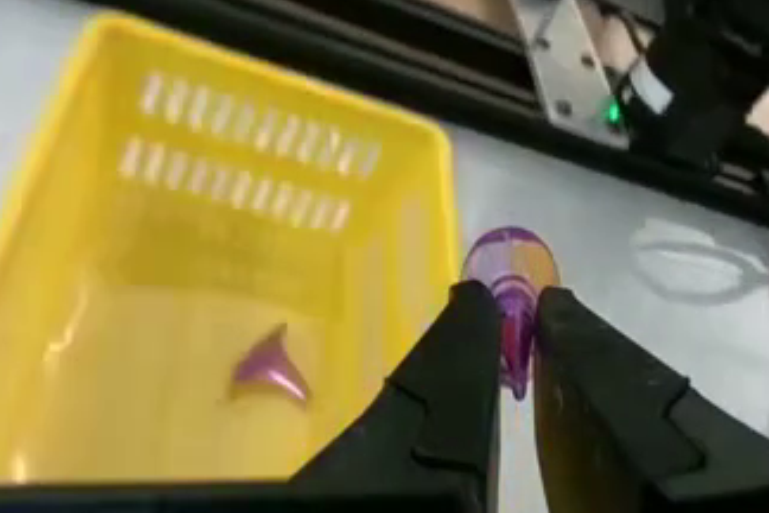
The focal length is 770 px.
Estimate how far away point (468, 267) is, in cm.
11.2
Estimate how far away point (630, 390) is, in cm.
7.4
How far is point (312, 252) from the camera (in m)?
0.265
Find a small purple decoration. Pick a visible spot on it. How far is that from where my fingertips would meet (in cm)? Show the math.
Where the fingertips would meet: pixel (517, 323), depth: about 11.0 cm
Small purple decoration: pixel (267, 369), depth: about 22.5 cm
Forward = object depth - fingertip depth = 22.5 - 11.0 = 11.5 cm
Right of the fingertips: about -6.2 cm
Down from the fingertips: about 3.4 cm
Straight-line distance = sqrt(forward^2 + right^2 + down^2) = sqrt(11.5^2 + (-6.2)^2 + 3.4^2) = 13.5 cm
